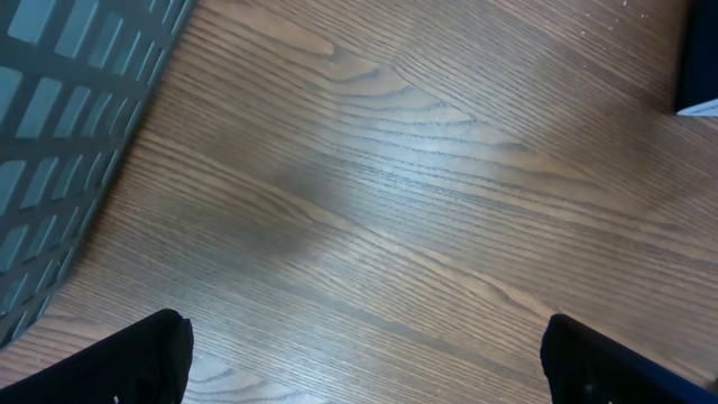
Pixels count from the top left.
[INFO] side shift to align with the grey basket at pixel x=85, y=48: left: 117 millimeters
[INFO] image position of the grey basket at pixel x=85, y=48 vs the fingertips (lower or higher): higher
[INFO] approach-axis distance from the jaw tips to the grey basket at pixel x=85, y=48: 96 millimeters
